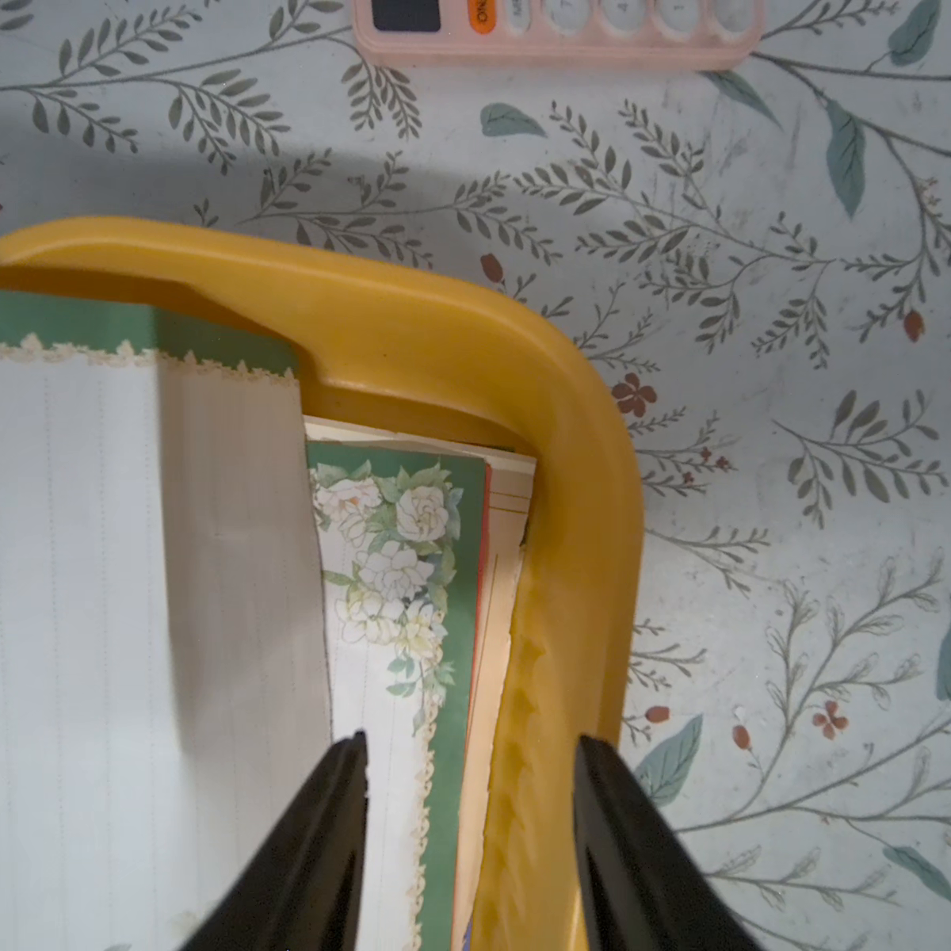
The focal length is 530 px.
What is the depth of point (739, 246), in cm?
19.4
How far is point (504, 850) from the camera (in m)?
0.158
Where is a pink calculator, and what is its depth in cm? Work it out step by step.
Pixel: (635, 34)
Edges: (355, 34), (760, 34)
Apparent span = 760 - 355 = 405 px
Physical span ≈ 13.8 cm
Distance = focal length * physical span / apparent span = 530 * 13.8 / 405 = 18.1 cm
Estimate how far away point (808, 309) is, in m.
0.196
